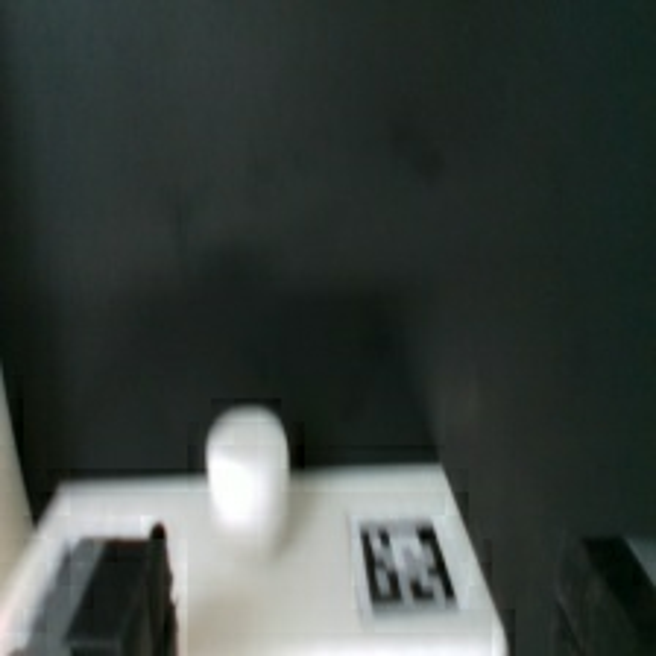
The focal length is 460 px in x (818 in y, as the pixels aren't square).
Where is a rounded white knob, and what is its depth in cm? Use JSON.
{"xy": [247, 455], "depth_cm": 10.6}
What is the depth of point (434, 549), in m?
0.12
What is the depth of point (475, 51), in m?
0.12
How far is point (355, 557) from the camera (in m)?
0.12
